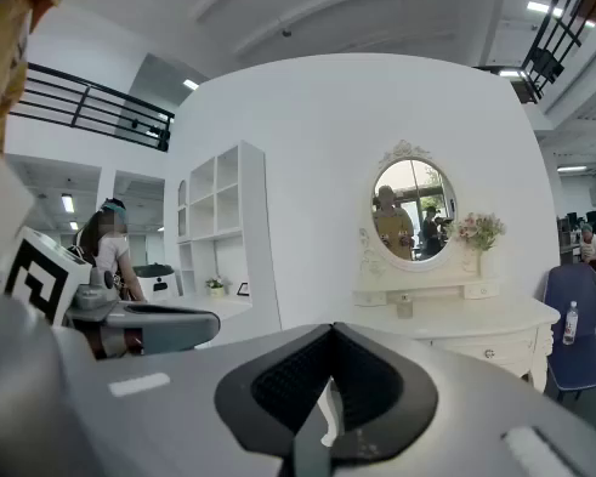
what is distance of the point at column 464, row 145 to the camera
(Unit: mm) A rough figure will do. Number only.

652

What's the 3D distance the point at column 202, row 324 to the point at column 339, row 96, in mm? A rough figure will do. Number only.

1419

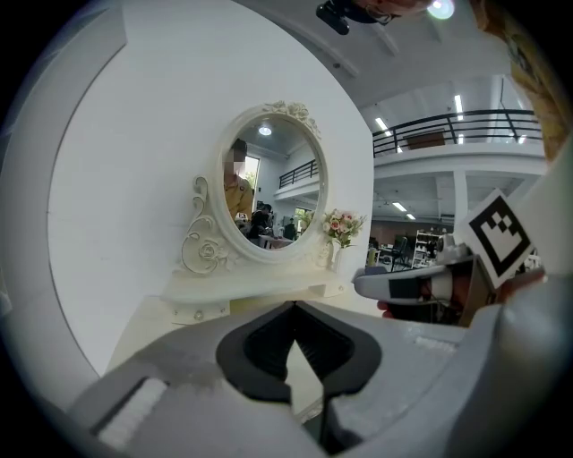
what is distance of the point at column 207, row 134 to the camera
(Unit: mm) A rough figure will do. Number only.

343

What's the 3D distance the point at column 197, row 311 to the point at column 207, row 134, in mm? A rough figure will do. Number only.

525

